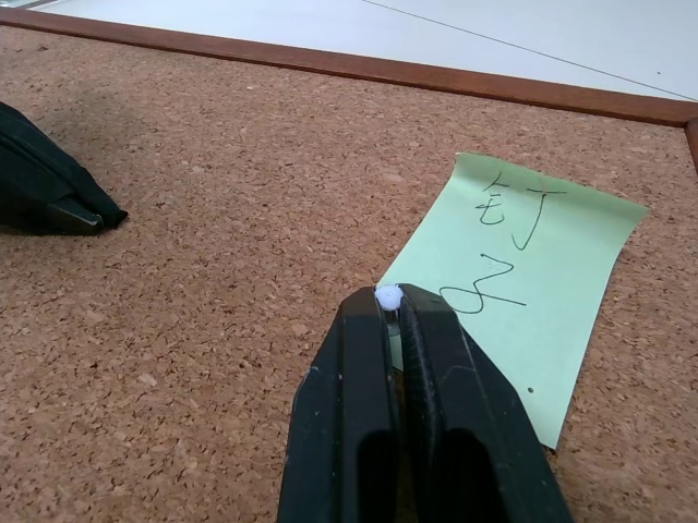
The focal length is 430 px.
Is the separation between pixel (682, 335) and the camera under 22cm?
Yes
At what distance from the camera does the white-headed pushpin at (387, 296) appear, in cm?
Around 9.6cm
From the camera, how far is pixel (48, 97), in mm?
Around 185mm
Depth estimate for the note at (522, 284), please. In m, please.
Around 0.111m
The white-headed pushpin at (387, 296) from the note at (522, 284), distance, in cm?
Around 4.0cm
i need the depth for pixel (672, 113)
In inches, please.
Around 6.4in
